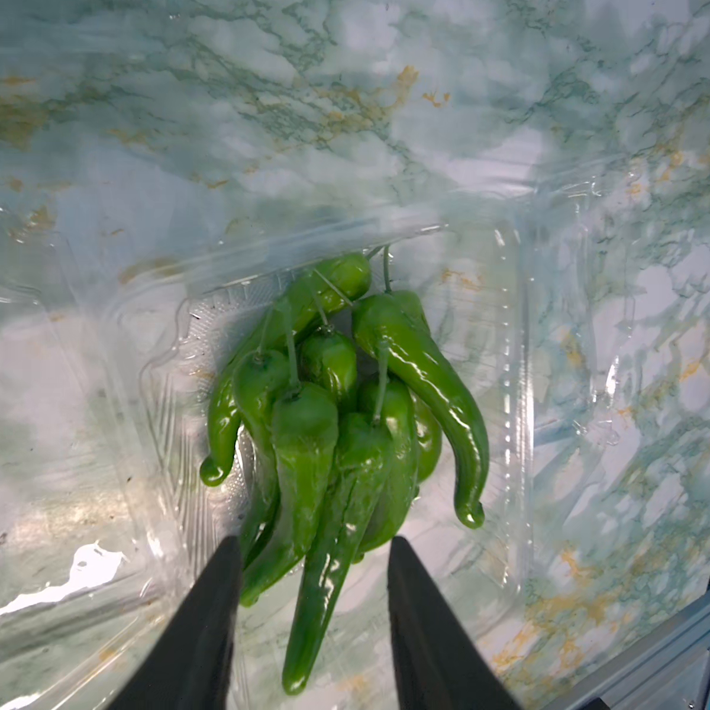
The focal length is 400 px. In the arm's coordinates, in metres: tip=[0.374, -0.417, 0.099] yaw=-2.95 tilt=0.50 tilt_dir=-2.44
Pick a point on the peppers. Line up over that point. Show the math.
Peppers: pixel (329, 430)
Going straight down, the gripper lands at: (230, 436)
Gap right in the picture ≈ 0.025 m
Gap up in the picture ≈ 0.012 m
Picture right, in the arm's axes = (cos(yaw), sin(yaw)) = (cos(-2.95), sin(-2.95)) = (-0.982, -0.190)
Picture up, in the arm's axes = (-sin(yaw), cos(yaw)) = (0.190, -0.982)
Move = gap right × picture right + gap up × picture up = 0.025 × (-0.982, -0.190) + 0.012 × (0.190, -0.982) = (-0.022, -0.017) m
New position = tip + move = (0.374, -0.417) + (-0.022, -0.017) = (0.352, -0.434) m
Length of the move = √((-0.022)² + (-0.017)²) = 0.028 m
Lined up before moving (within 0.02 m)? 0.028 ≥ 0.02, so no
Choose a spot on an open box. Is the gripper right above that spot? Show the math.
Open box: pixel (518, 369)
Going straight down, the gripper lands at: (230, 436)
Gap right in the picture ≈ 0.167 m
Gap up in the picture ≈ 0.001 m
Picture right, in the arm's axes = (cos(yaw), sin(yaw)) = (cos(-2.95), sin(-2.95)) = (-0.982, -0.190)
Picture up, in the arm's axes = (-sin(yaw), cos(yaw)) = (0.190, -0.982)
Move = gap right × picture right + gap up × picture up = 0.167 × (-0.982, -0.190) + 0.001 × (0.190, -0.982) = (-0.164, -0.033) m
New position = tip + move = (0.374, -0.417) + (-0.164, -0.033) = (0.210, -0.450) m
Length of the move = √((-0.164)² + (-0.033)²) = 0.167 m
Lined up (within 0.02 m)? 0.167 ≥ 0.02, so no
